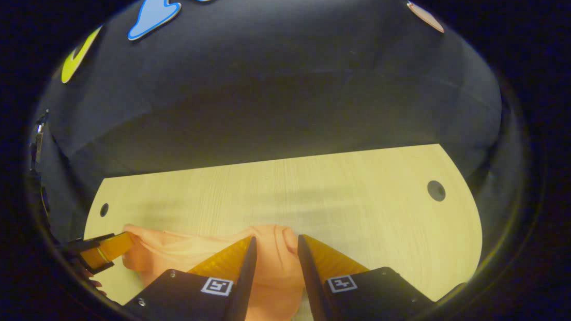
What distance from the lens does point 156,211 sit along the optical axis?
26.8cm

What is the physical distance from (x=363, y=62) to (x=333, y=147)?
0.207 meters

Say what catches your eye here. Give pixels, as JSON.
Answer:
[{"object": "shirt", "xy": [274, 267]}]

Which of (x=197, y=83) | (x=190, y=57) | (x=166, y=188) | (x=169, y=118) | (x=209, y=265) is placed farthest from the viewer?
(x=166, y=188)

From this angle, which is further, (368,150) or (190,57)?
(368,150)

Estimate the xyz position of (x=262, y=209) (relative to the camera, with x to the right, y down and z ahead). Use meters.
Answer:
(-0.039, 0.096, 0.273)

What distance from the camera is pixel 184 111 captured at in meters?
0.250

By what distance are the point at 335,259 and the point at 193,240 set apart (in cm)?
22.7

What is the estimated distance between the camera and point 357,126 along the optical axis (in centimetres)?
30.3

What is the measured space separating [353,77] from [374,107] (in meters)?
0.082

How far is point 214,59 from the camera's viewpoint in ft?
0.624

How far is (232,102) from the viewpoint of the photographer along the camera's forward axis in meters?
0.251

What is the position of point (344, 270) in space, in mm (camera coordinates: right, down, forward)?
(40, 79, 79)

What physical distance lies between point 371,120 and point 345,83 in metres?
0.103

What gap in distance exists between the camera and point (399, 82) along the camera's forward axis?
0.222m

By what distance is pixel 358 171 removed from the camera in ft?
1.048

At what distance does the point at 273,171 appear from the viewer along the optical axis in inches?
13.37

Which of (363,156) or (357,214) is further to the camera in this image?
(363,156)
